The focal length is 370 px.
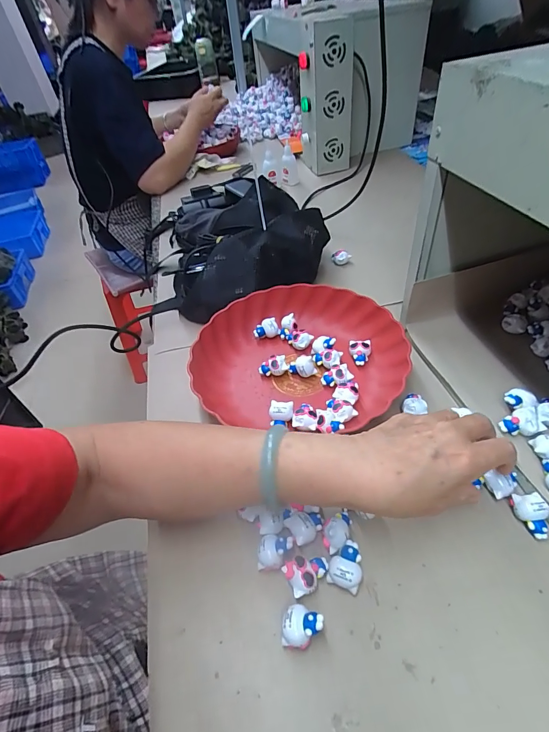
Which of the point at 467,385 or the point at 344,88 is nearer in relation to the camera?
the point at 467,385

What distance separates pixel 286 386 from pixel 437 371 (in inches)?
6.88

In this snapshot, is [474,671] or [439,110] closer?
[474,671]

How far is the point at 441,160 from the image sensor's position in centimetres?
33.9

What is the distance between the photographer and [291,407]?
0.404 m

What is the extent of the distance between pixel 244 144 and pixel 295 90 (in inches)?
11.62

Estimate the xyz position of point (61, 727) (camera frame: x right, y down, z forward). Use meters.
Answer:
(-0.109, 0.186, 0.192)

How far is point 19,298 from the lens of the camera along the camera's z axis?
215.6 cm

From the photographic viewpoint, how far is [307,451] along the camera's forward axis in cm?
26.9

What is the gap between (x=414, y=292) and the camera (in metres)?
0.437

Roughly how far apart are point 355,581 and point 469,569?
0.095 metres

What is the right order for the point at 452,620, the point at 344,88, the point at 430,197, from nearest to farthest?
the point at 452,620
the point at 430,197
the point at 344,88

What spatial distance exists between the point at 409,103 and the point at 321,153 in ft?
1.157

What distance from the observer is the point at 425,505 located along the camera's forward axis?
0.264 metres

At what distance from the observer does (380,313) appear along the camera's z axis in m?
0.463

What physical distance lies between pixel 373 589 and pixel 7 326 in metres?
2.139

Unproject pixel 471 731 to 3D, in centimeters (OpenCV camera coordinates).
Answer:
(12.4, 22.9, 23.5)

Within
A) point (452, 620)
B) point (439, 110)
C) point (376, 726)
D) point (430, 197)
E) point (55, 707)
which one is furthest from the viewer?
point (430, 197)

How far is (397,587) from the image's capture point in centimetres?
29.4

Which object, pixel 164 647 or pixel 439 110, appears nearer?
pixel 164 647

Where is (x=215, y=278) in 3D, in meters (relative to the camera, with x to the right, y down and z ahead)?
(-0.085, -0.125, 0.538)

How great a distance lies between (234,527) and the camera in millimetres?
333

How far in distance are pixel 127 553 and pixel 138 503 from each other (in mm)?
167
